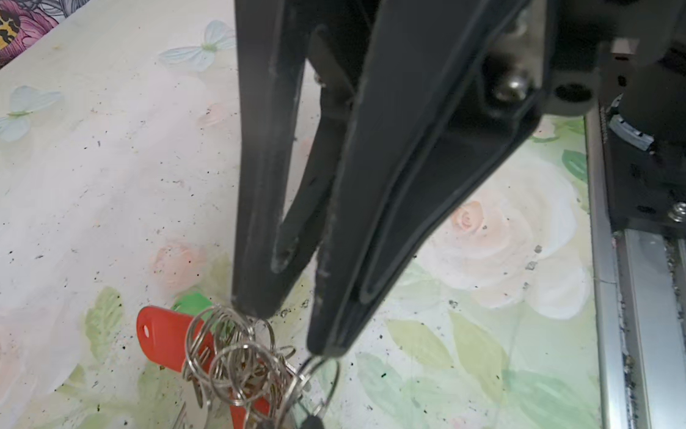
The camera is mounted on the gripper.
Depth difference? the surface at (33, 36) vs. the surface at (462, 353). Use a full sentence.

Along the depth axis, the surface at (33, 36) lies beyond the surface at (462, 353) by 0.328 meters.

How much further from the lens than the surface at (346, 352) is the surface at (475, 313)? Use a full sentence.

The depth gap between the surface at (346, 352) and the farther surface at (475, 313) is 0.191 meters.

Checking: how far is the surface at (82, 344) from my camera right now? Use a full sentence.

From the look of it, the surface at (82, 344) is 0.270 meters from the camera.

